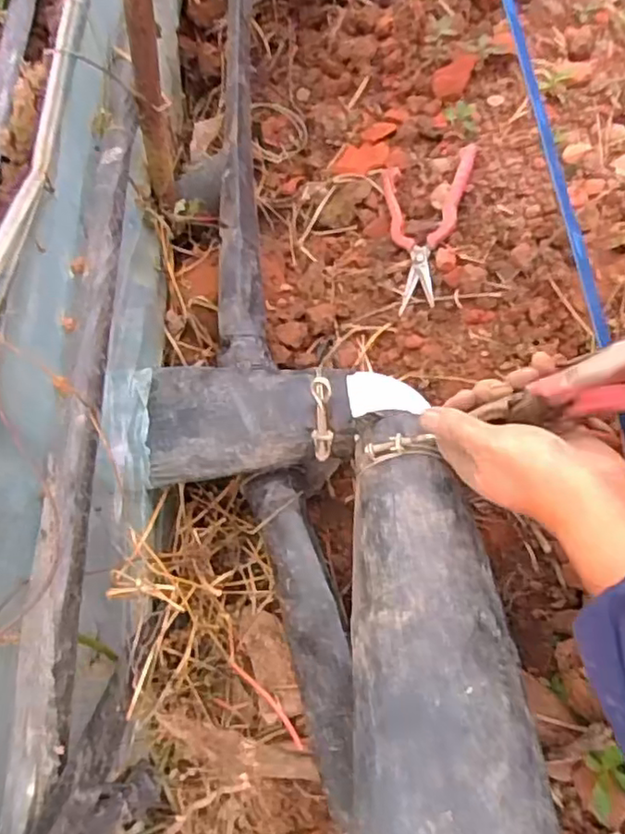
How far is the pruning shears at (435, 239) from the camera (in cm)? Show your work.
Edges: (386, 169), (405, 311)
True size across the view ≈ 14.9 cm
Size in pixels = √((405 - 386)² + (311 - 169)²) = 143 px
Focal length ≈ 630 px
Distance from the camera = focal length × true size / size in pixels = 630 × 14.9 / 143 = 65.6 cm
